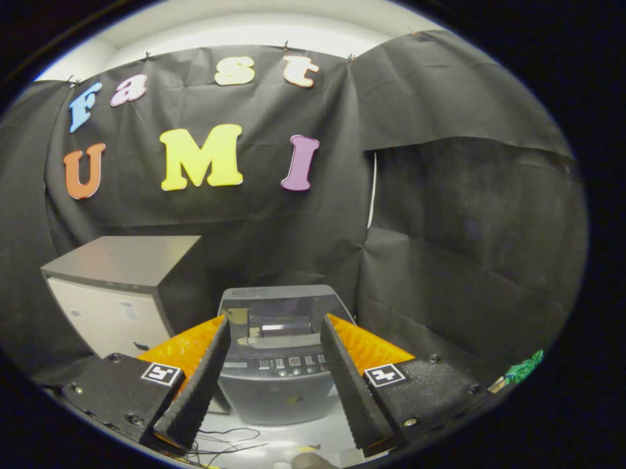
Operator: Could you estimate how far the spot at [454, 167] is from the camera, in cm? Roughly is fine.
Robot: 62 cm.
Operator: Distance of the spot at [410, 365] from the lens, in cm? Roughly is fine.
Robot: 7 cm.
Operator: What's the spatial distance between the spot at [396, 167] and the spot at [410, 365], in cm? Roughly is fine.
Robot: 95 cm.
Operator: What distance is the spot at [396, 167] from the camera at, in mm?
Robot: 863 mm.
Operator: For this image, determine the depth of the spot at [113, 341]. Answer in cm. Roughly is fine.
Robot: 20 cm.
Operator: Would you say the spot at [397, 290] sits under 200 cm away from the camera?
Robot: Yes.
